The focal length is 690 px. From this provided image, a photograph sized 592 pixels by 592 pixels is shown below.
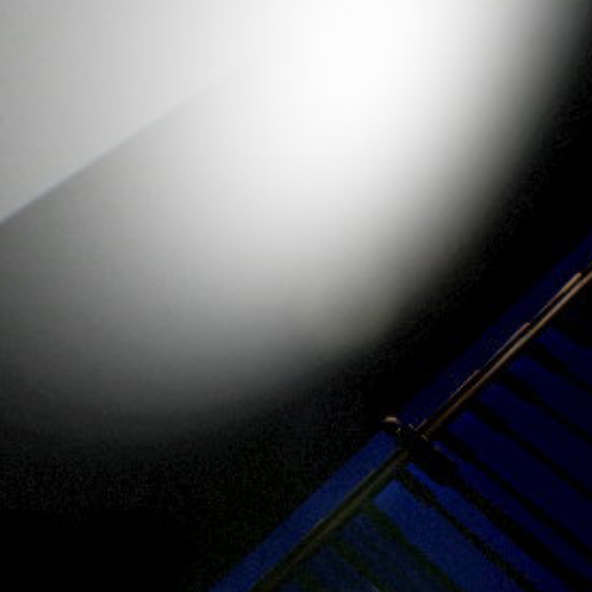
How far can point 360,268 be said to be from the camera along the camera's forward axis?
584 centimetres

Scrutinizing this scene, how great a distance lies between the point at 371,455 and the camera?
26.1 ft

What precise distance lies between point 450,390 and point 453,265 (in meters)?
1.97

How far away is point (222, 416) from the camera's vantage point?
18.5 feet

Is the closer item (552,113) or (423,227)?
(423,227)

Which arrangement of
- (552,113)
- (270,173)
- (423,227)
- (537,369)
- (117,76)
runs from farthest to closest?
(537,369)
(552,113)
(423,227)
(270,173)
(117,76)

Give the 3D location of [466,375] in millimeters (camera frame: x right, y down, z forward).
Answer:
(2146, 1026, 8396)

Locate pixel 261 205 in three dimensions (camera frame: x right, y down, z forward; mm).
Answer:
(-203, -558, 4607)

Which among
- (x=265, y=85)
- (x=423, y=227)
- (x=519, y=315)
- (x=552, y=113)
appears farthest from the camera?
(x=519, y=315)

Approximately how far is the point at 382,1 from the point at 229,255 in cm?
181

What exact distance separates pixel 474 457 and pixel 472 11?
141 inches

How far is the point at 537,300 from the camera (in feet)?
29.2

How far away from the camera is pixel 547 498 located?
7.26 metres

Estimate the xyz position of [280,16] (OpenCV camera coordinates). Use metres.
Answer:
(-0.06, -1.48, 3.92)

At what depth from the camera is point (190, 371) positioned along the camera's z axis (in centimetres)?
502

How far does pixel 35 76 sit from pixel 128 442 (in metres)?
2.67

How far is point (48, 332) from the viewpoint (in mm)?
3971

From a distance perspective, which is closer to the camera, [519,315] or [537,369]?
[537,369]

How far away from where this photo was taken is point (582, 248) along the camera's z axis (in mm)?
9304

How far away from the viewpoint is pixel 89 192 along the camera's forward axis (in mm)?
3684

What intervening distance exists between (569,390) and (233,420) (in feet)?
14.6

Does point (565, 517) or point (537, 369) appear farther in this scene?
point (537, 369)

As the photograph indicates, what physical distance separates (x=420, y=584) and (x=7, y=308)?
495cm
